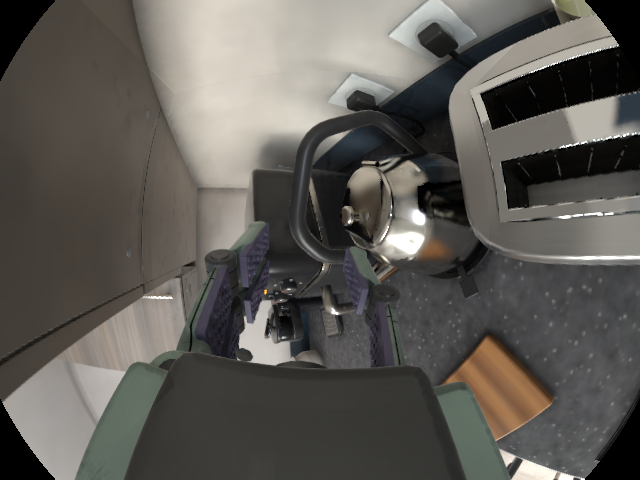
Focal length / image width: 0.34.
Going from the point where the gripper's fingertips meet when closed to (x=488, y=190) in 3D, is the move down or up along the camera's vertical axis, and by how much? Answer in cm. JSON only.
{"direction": "up", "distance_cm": 5.1}

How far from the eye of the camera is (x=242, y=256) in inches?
3.68

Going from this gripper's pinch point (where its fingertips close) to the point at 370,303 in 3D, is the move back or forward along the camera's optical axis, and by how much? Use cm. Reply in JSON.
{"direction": "back", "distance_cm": 3.2}

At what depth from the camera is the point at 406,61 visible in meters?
0.21

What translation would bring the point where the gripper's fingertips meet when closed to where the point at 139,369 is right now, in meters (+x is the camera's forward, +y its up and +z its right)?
(-0.102, -0.011, -0.032)

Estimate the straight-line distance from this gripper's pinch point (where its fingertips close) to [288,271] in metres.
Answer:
0.24

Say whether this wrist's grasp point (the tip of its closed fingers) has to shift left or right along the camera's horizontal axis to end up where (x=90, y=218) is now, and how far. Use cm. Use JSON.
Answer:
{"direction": "left", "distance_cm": 20.7}

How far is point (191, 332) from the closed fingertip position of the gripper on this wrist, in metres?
0.09

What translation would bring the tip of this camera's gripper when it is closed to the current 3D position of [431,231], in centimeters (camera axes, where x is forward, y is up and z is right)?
(8.5, 2.7, 13.2)

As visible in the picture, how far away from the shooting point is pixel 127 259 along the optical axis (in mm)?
201

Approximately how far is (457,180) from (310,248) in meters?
0.20

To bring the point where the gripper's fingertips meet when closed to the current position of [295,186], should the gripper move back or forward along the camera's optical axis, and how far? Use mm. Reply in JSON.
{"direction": "forward", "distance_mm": 82}

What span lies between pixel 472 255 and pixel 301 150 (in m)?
0.27

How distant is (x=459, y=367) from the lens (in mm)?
267

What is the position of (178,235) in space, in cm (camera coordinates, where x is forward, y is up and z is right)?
(49.6, 1.2, -38.3)

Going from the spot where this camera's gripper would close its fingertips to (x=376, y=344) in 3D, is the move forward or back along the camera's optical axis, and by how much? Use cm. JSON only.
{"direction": "back", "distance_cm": 5.7}

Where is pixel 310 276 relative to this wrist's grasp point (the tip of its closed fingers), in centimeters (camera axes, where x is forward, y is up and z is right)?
(26.8, -5.1, -0.9)

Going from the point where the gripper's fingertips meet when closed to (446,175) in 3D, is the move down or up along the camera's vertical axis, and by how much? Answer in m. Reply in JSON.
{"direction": "up", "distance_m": 0.096}

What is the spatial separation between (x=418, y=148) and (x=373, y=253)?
0.16 meters

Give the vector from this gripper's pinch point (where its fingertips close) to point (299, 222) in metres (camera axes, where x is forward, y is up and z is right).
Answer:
(0.093, 0.036, -0.013)
